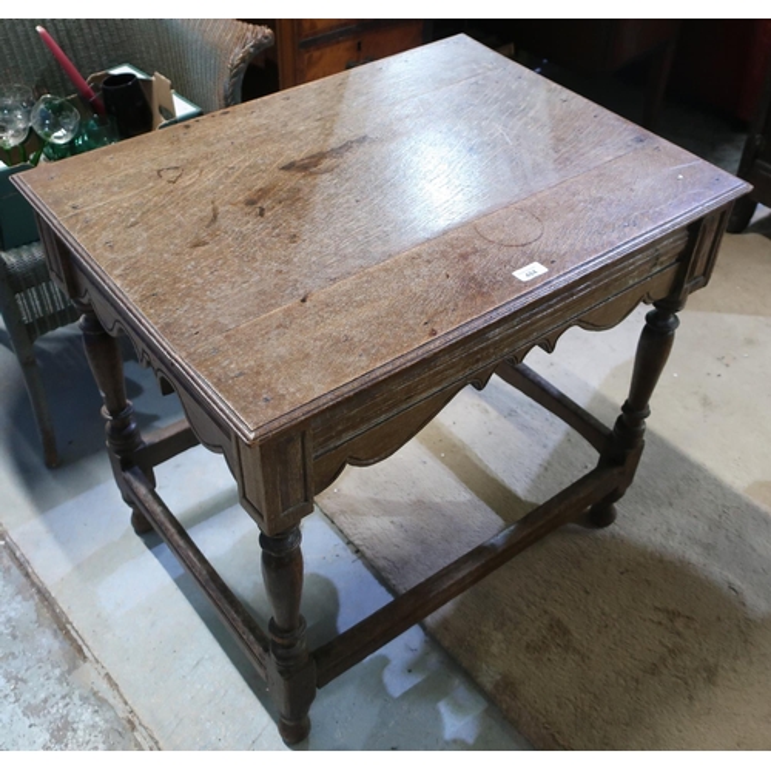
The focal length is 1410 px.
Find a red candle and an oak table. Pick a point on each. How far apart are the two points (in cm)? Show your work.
Red candle: pixel (71, 73), depth ~ 231.6 cm
Oak table: pixel (372, 295), depth ~ 178.1 cm
Offset in the image plane ~ 63.9 cm
Depth offset = 231.6 - 178.1 = 53.5 cm
Total distance = sqrt(offset in the image plane**2 + depth offset**2) = sqrt(63.9**2 + 53.5**2) = 83.3 cm
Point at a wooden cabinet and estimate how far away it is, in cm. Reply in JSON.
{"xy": [338, 45], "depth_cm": 281.1}
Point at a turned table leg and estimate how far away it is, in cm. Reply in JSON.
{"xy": [113, 404], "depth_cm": 216.3}
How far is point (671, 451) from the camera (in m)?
2.531
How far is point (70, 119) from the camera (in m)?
2.323
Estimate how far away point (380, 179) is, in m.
1.963
